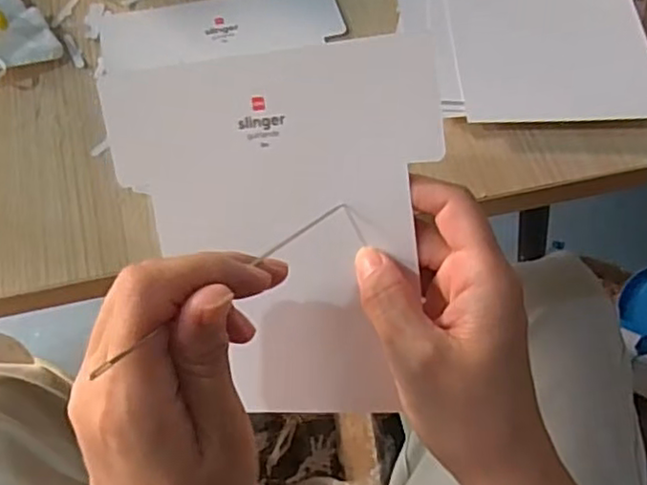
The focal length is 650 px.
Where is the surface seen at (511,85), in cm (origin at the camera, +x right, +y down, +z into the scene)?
(12.4, -10.4, 43.1)

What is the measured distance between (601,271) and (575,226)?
1.466 feet

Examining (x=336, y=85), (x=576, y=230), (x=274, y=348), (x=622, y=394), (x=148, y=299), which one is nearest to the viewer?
(x=148, y=299)

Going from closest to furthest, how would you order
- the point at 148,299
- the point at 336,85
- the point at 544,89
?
the point at 148,299 → the point at 336,85 → the point at 544,89

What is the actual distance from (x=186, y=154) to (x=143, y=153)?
23 mm

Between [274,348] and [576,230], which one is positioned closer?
[274,348]

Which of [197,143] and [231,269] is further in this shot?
[197,143]

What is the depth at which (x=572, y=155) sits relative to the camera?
41.3 centimetres

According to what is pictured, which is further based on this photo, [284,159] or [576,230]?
[576,230]

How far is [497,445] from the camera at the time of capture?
0.26 meters

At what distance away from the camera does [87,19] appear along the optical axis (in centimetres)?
45.7

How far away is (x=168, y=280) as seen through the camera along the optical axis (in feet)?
0.70

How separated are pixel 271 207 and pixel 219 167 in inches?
1.26

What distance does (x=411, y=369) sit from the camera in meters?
0.27

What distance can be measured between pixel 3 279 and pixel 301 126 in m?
0.20

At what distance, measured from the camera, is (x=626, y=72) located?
1.416ft

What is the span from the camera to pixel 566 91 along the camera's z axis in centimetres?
42.9

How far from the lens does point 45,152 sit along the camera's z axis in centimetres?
40.6

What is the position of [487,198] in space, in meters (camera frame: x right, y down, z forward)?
(0.099, -0.027, 0.395)

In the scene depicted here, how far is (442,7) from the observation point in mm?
462

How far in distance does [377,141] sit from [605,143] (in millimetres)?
202

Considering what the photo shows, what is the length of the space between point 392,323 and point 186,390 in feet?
0.31

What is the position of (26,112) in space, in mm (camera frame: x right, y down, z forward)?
(-190, -83, 420)
